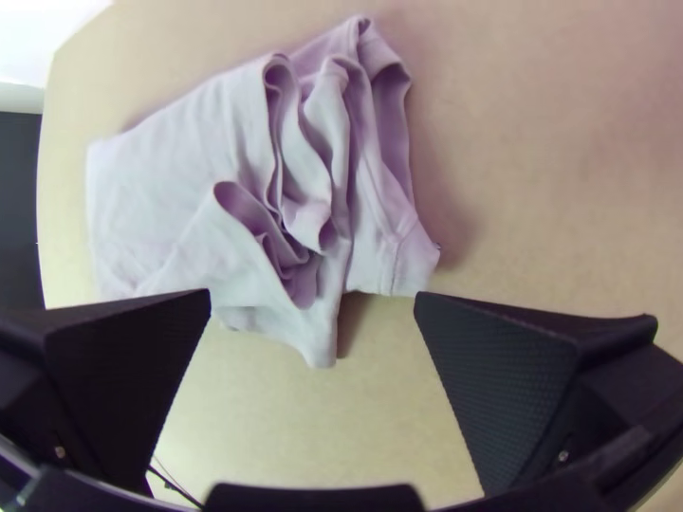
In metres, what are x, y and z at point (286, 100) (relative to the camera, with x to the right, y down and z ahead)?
(-0.029, -0.086, 0.163)

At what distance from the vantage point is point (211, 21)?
21.8cm

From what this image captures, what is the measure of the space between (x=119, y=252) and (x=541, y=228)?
338 millimetres

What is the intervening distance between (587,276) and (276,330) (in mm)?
213

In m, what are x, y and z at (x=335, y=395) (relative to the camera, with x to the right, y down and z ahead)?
(-0.003, 0.106, 0.231)

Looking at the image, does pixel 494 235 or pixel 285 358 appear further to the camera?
pixel 285 358

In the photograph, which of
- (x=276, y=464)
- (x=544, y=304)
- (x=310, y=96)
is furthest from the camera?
(x=276, y=464)

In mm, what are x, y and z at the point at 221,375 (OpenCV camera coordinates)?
(-108, 115, 275)

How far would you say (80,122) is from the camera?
1.079ft

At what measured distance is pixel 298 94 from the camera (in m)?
0.161

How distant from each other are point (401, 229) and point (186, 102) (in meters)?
0.166

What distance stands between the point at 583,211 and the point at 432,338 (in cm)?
13.0

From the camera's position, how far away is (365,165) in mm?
162

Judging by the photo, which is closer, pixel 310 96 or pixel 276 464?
pixel 310 96

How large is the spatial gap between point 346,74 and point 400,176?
6.5 cm

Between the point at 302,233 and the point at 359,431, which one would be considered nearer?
the point at 302,233

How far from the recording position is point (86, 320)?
0.155ft

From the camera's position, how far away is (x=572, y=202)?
0.151 metres

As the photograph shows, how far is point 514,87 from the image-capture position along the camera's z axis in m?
0.151

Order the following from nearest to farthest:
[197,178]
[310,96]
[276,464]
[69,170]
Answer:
[310,96] < [197,178] < [276,464] < [69,170]

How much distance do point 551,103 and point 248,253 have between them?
202 mm

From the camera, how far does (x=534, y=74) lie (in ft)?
0.472

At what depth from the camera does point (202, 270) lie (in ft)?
0.680
